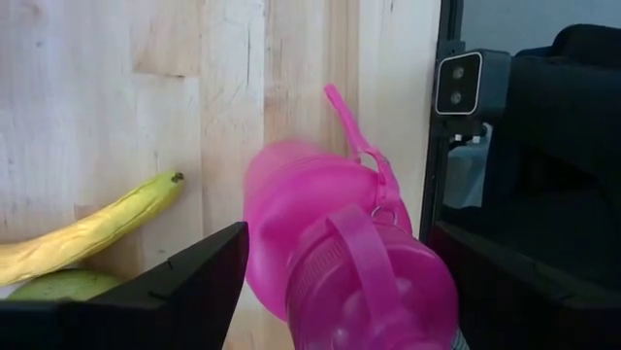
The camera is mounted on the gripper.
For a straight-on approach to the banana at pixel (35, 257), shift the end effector 179 mm to the left and 54 mm down.
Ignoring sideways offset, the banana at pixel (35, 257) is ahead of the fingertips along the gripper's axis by 64 mm.
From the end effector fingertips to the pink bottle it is 35 mm.
